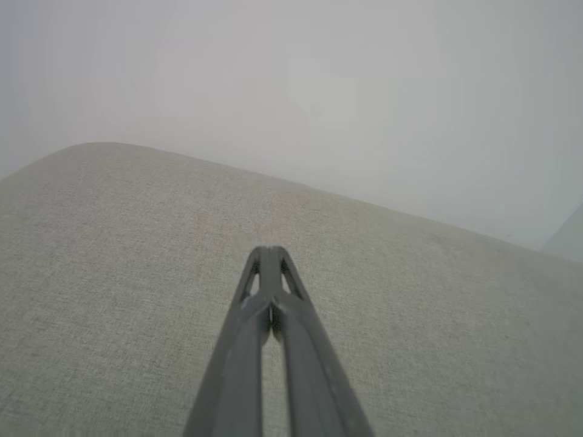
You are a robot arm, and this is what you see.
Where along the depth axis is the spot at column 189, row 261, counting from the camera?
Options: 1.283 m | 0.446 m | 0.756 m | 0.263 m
0.263 m
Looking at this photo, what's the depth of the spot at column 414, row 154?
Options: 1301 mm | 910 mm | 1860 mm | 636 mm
636 mm
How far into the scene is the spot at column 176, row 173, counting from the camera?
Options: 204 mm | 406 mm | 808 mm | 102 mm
406 mm
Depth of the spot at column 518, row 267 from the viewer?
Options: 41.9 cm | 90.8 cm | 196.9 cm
41.9 cm
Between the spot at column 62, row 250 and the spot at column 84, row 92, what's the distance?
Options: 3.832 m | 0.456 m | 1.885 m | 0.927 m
0.456 m
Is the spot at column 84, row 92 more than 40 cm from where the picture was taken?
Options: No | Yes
Yes
